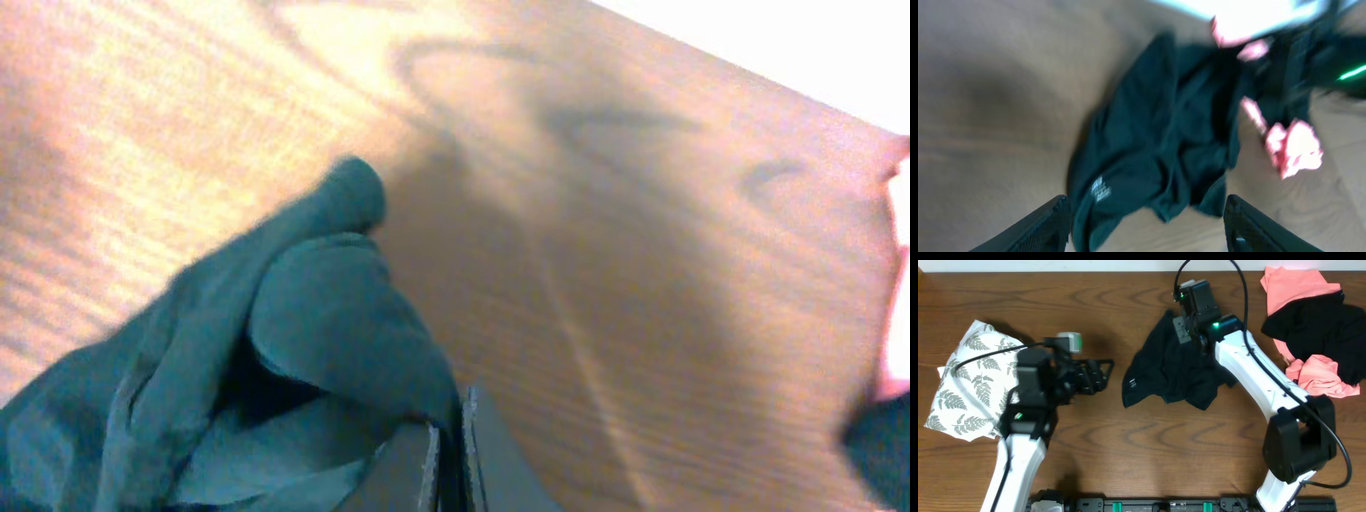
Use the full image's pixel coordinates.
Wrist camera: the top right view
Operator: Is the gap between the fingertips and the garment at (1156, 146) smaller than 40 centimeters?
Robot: yes
